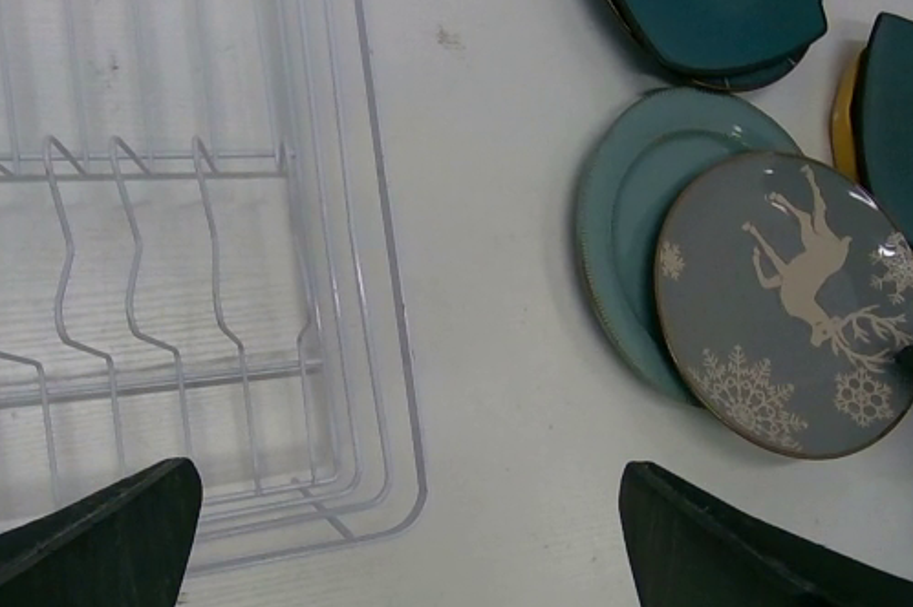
[request] Assume the gripper stays where it is. Does the dish rack at column 90, row 306 need to move right to align with it? (Y/N)
[reply] Y
[request] is the robot's hand on the left or right of the grey-brown reindeer plate at column 791, row 308 in this shot?
[reply] left
[request] Would a 10 cm forward shift leave the gripper's fingertips beyond the grey-brown reindeer plate at column 791, row 308? (Y/N)
[reply] N
